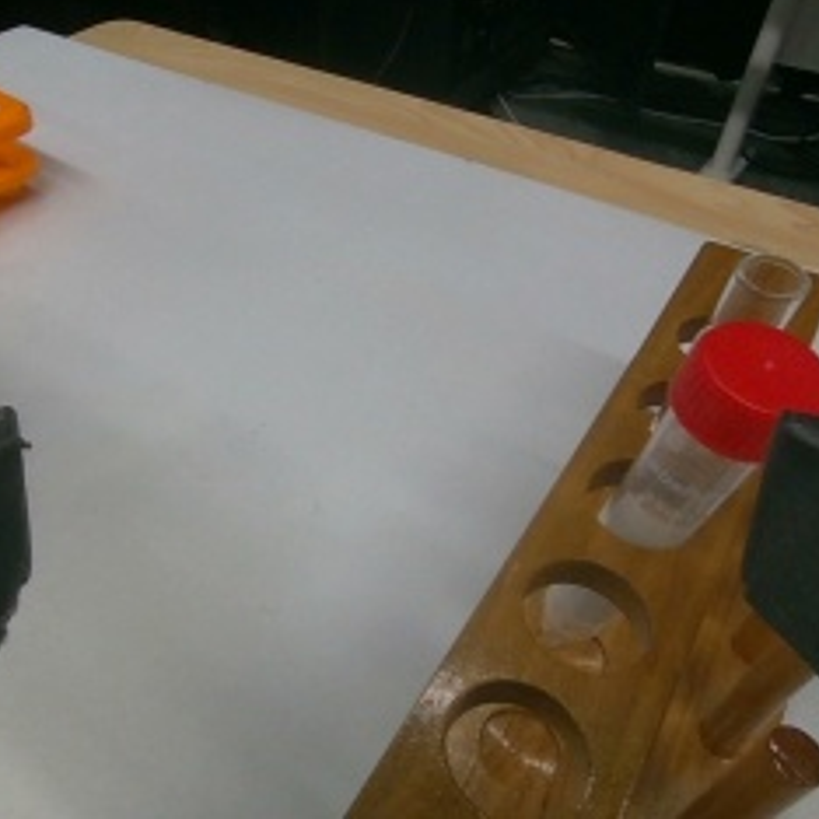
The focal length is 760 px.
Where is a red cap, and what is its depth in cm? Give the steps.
Pixel: (754, 372)
Endpoints: (688, 426), (802, 344)
Size in pixels = √((802 − 688)² + (426 − 344)²) = 140 px
Actual size ≈ 2.1 cm
Depth = focal length × actual size ÷ size in pixels = 760 × 2.1 ÷ 140 = 11.4 cm
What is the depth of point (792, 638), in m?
0.079
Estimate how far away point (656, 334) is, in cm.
19.1
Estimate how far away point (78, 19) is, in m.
1.390
